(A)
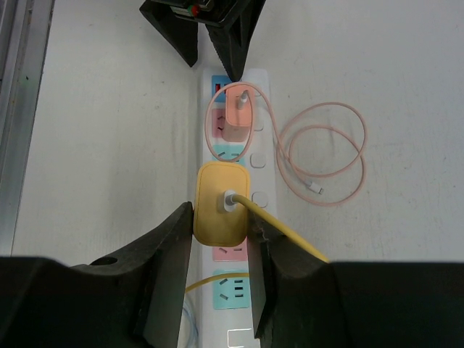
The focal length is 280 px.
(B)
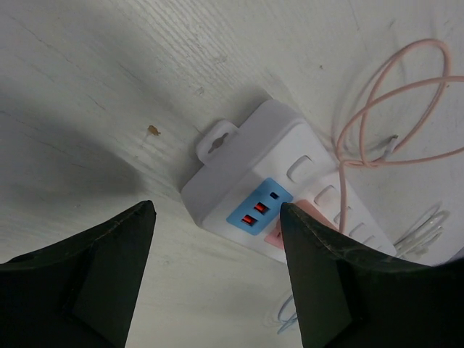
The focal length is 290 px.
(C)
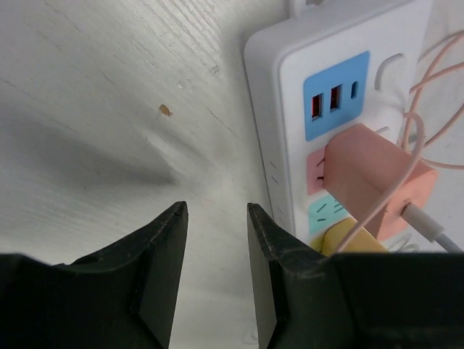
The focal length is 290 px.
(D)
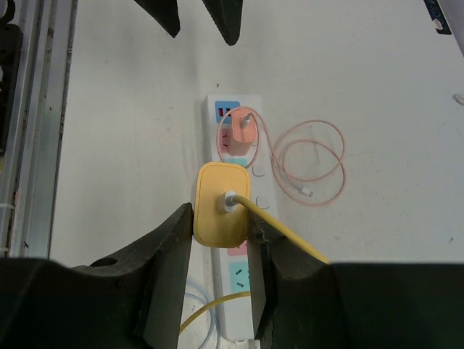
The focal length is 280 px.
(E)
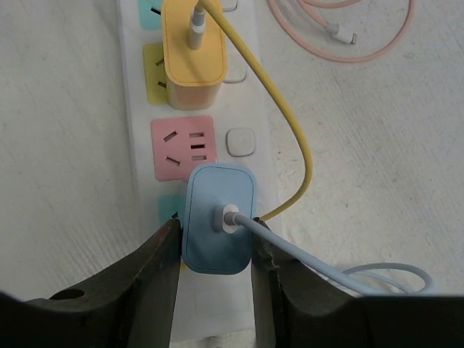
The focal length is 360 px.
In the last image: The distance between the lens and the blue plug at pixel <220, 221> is 5.4 inches.
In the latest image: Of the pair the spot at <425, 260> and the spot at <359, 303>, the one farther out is the spot at <425, 260>.
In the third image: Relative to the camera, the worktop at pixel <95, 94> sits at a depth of 4.4 inches.
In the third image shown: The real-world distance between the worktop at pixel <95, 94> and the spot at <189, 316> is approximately 8.4 inches.
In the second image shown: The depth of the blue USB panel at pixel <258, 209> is 6.6 inches.
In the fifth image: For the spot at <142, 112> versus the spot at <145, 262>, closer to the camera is the spot at <145, 262>.
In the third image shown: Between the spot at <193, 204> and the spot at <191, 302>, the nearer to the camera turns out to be the spot at <193, 204>.
